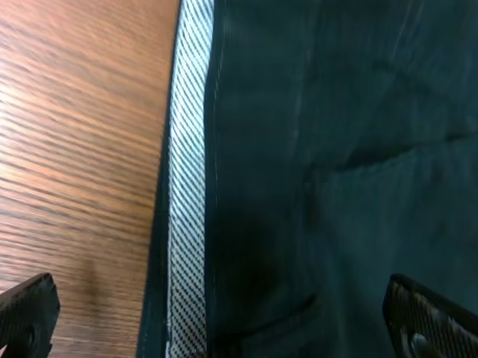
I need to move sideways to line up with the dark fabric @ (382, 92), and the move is 8.8 centimeters to the right.
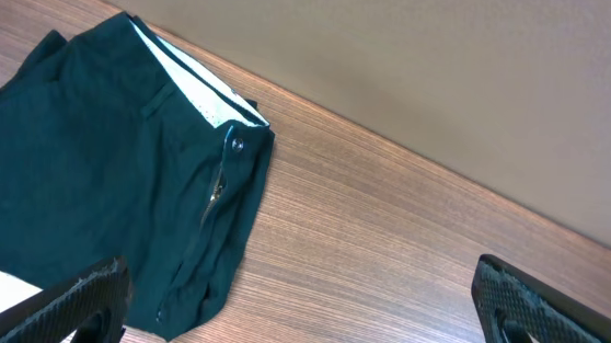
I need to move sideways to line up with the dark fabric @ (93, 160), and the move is 20.3 centimeters to the left.
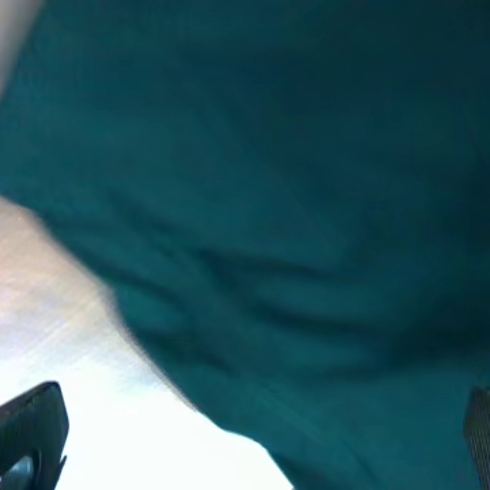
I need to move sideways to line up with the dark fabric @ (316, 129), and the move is 2.2 centimeters to the right.
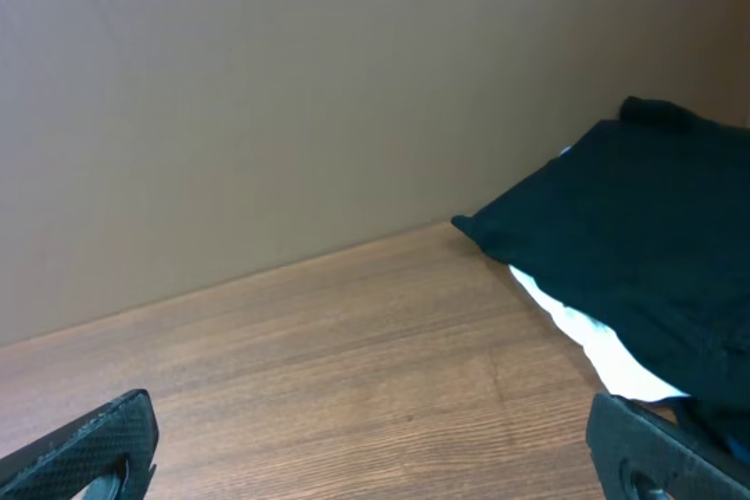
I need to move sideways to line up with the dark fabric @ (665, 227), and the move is 24.2 centimeters to the right.
